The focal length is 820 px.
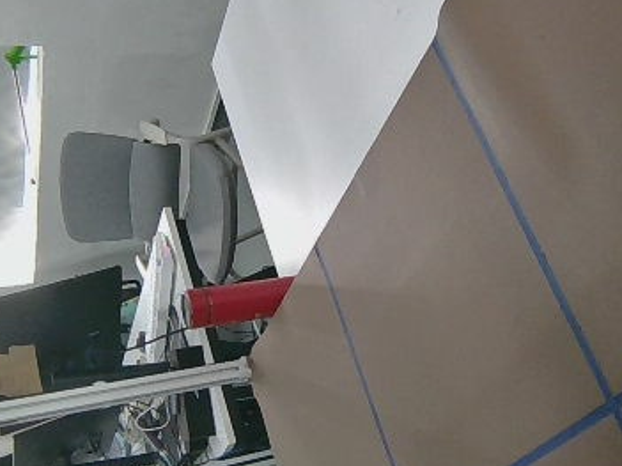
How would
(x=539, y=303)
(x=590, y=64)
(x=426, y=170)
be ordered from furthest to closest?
(x=426, y=170), (x=539, y=303), (x=590, y=64)

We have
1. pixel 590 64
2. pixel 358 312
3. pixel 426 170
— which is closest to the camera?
pixel 590 64

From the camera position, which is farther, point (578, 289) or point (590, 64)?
point (578, 289)

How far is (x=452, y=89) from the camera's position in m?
0.804

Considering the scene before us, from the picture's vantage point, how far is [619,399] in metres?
0.640

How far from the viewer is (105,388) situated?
1.331 m

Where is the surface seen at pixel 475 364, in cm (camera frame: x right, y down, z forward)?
(16.6, 13.3, 81.8)

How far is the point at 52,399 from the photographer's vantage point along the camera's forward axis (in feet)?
4.270

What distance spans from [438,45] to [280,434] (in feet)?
2.509

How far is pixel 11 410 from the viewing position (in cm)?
127.0

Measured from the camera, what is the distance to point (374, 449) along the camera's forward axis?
41.14 inches

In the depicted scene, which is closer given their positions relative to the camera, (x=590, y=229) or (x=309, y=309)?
(x=590, y=229)

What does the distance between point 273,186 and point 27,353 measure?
0.939 m

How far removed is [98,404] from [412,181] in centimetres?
70.4

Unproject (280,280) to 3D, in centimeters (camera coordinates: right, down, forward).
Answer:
(-4.9, 8.0, 137.1)

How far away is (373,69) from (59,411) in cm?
71.2

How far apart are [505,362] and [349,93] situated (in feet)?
1.904

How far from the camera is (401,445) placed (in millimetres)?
980

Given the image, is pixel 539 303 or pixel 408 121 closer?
pixel 539 303

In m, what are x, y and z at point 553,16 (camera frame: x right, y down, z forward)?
(0.200, -0.179, 0.663)

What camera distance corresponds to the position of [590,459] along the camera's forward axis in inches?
26.59

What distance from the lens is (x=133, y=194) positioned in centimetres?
315.9

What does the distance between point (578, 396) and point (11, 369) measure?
1717mm
